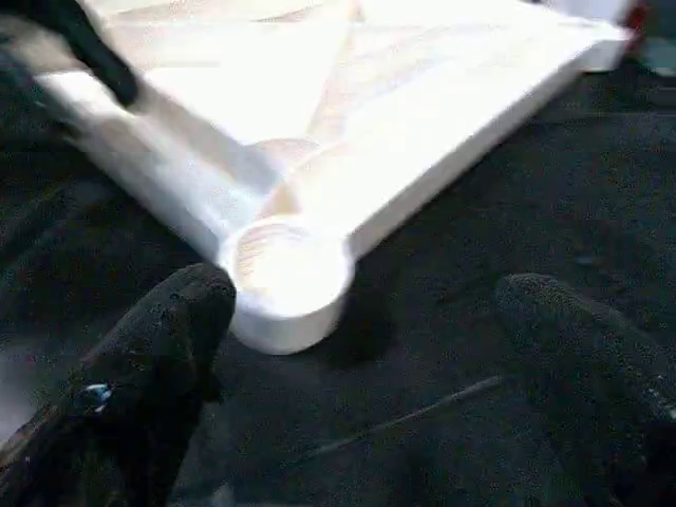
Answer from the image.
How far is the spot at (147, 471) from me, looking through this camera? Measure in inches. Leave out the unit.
2.6
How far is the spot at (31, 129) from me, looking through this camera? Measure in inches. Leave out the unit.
11.5
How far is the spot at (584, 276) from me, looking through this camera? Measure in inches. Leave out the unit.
9.7
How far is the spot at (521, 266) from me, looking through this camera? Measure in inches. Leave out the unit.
9.7
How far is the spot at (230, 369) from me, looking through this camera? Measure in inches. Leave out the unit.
7.3
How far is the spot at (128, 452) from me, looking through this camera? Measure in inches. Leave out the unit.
2.4
